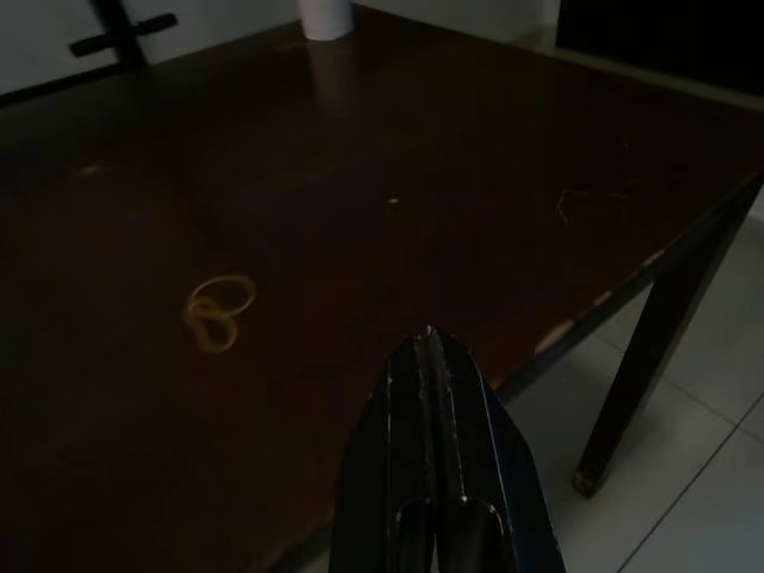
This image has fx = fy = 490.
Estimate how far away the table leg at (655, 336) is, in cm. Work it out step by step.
Physical size ≈ 4.5 cm
Edges: (637, 327), (673, 346)
Apparent size = √((673 - 637)² + (346 - 327)²) = 41 px
Distance = focal length × physical size / apparent size = 490 × 4.5 / 41 = 53.8 cm
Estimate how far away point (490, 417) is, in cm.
8.0
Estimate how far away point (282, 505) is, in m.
0.23
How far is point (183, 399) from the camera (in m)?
0.27
